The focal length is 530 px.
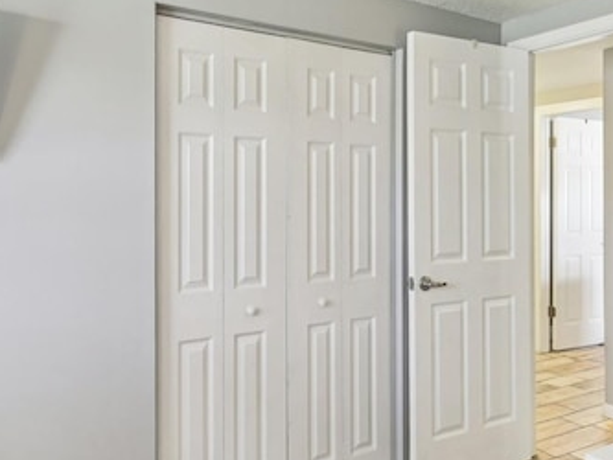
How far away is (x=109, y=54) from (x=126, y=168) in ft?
1.29

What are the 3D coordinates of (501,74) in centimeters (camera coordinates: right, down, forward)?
(93, -77, 276)

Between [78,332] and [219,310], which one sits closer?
[78,332]

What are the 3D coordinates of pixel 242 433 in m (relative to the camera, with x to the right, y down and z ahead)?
(-0.27, 0.81, 2.14)

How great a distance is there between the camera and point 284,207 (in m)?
2.21

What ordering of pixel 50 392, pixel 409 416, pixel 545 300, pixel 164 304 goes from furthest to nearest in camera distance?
pixel 545 300, pixel 409 416, pixel 164 304, pixel 50 392

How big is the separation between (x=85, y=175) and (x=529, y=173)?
2217 mm

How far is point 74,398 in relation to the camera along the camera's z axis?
1.67m

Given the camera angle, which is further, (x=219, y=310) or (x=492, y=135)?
(x=492, y=135)

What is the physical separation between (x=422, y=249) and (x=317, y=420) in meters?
0.88

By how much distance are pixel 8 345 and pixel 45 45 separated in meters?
0.96

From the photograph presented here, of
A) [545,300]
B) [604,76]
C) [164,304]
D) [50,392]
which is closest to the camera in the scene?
[50,392]

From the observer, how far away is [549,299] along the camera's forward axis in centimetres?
508

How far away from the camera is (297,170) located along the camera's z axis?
7.38 feet

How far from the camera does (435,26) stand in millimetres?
2662

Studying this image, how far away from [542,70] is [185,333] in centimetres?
331

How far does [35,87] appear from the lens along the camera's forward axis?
1573 millimetres

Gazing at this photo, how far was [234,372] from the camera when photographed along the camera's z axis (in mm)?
2112

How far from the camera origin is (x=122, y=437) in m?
1.78

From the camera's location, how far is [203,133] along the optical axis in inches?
78.2

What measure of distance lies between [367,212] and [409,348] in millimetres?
651

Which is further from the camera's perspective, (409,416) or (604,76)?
(604,76)

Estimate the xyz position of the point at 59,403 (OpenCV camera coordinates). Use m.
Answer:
(-0.81, 0.57, 1.65)
